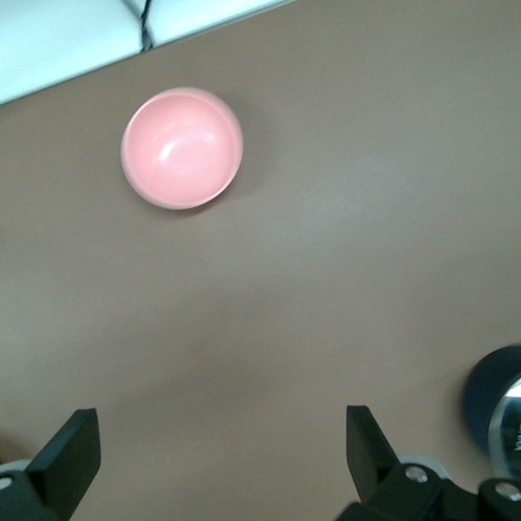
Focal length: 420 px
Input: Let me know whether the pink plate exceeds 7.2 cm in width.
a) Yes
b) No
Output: a
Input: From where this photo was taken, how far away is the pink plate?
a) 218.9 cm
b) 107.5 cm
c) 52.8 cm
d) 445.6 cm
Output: c
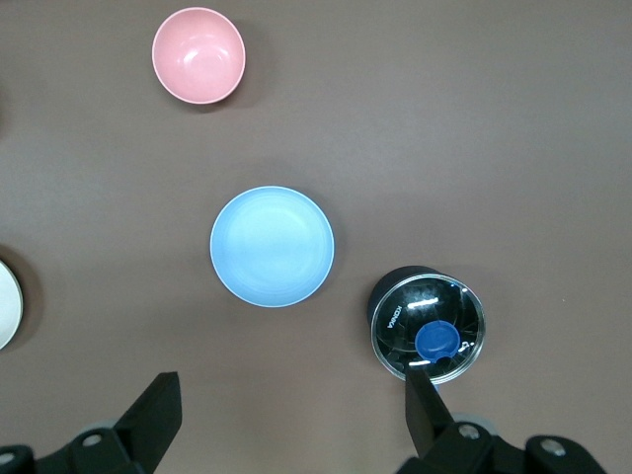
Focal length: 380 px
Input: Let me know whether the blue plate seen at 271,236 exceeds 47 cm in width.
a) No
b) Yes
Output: a
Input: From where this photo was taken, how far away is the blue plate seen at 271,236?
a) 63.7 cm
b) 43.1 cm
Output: a
